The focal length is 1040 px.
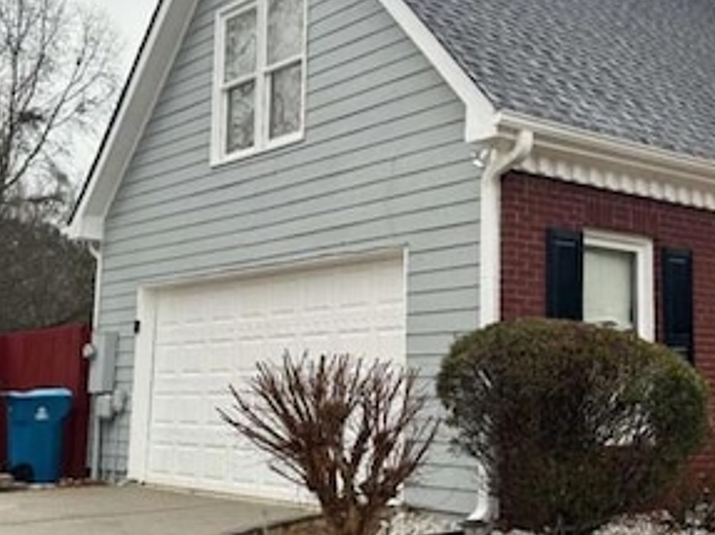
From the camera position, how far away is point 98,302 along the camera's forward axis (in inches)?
530

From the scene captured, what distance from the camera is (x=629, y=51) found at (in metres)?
10.7

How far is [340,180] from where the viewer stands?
9536 mm

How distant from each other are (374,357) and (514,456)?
2769 millimetres

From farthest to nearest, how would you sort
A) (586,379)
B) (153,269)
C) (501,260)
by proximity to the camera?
(153,269)
(501,260)
(586,379)

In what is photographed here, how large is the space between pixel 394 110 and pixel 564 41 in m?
2.07

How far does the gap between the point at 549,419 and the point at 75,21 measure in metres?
23.8

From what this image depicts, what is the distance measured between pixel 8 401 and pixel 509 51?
24.2ft

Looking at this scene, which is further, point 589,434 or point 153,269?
point 153,269

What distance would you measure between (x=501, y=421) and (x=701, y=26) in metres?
8.68

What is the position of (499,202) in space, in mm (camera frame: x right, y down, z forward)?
(1063, -484, 7689)

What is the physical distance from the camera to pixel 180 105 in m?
12.3

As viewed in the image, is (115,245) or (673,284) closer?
(673,284)

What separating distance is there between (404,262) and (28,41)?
2085 cm

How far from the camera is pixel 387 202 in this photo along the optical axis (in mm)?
8882

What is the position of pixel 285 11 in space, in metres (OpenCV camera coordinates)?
(-0.73, -2.65, 10.81)

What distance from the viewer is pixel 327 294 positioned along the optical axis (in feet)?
32.0

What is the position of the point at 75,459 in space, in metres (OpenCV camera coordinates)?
(-3.34, 2.29, 13.02)

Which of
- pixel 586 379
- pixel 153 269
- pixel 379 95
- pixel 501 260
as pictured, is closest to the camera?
pixel 586 379

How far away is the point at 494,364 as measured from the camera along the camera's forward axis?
6.37 metres

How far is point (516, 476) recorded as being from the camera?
253 inches

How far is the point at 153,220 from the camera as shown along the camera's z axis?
1255cm
